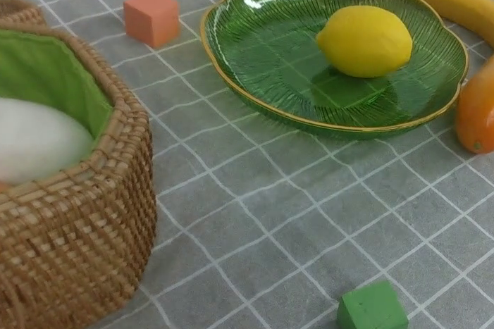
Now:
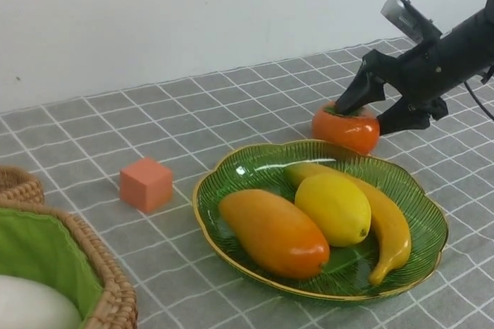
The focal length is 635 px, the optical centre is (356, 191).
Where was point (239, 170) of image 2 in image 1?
[247, 1]
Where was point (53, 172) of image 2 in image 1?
[56, 7]
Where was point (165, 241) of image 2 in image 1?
[176, 76]
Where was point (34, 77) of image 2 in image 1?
out of view
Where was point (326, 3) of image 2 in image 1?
out of view
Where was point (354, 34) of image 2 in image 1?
out of view
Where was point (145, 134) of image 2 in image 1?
out of view
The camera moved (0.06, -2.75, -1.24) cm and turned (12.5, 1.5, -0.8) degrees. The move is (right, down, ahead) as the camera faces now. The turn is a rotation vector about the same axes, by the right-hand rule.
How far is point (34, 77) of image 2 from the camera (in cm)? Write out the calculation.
Match in image 1: out of view, so can't triangulate
Depth ≈ 77.1 cm
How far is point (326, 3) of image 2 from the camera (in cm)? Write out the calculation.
Match in image 1: out of view, so can't triangulate
Depth ≈ 107.1 cm
